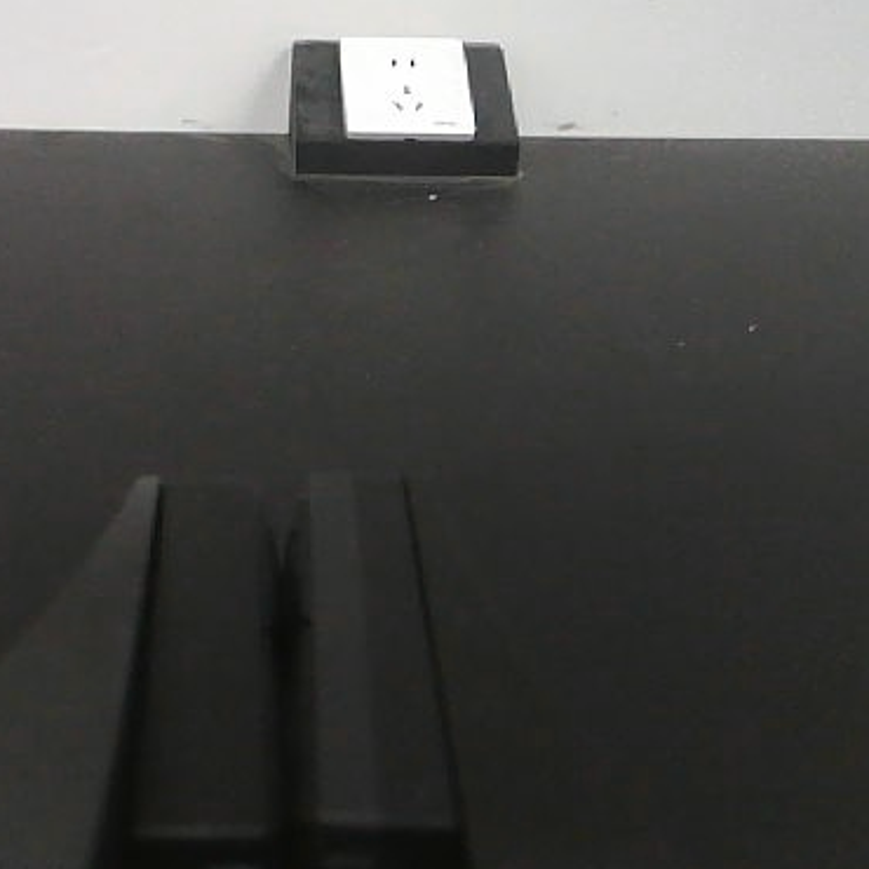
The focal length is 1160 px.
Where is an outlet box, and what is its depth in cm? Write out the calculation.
Position in the image: (407, 90)
Edge pixels: (344, 88), (468, 88)
Size in the image = 468 − 344 = 124 px
Real size ≈ 8.3 cm
Distance = focal length × real size / size in the image = 1160 × 8.3 / 124 = 77.6 cm
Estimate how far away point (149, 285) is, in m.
0.589
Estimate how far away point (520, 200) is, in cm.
71.4
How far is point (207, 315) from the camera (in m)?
0.557
